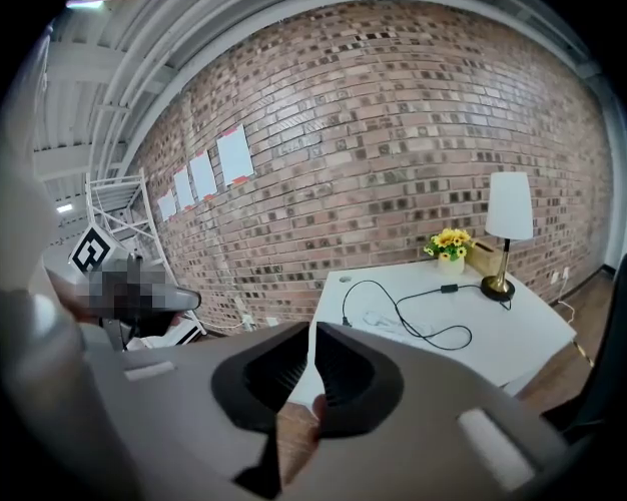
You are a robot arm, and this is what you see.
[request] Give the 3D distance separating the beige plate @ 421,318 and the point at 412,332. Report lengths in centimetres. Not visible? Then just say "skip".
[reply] skip
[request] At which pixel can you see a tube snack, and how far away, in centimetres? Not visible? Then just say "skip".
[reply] skip
[request] Can you see the plug?
[reply] yes
